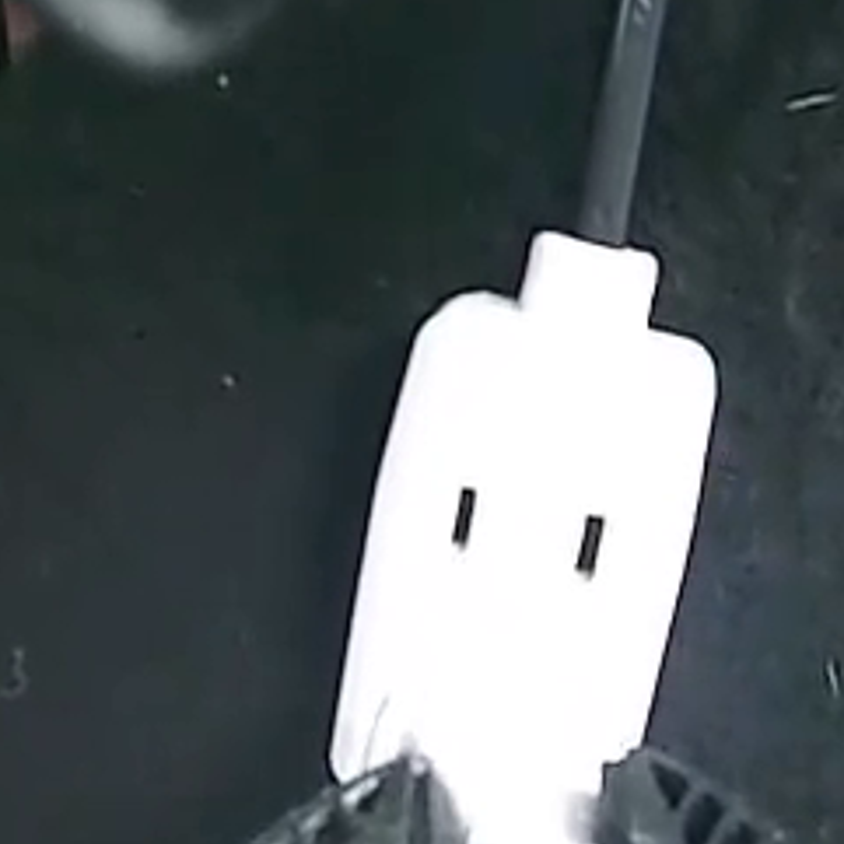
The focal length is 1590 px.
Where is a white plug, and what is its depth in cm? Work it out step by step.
Location: (548, 436)
Edge pixels: (359, 602), (668, 640)
Size in the image = sqrt((668 - 359)**2 + (640 - 602)**2) = 311 px
Actual size ~ 2.8 cm
Distance from the camera = focal length * actual size / size in the image = 1590 * 2.8 / 311 = 14.3 cm
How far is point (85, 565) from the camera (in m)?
0.153
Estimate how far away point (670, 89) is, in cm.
14.0
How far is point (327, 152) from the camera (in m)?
0.140
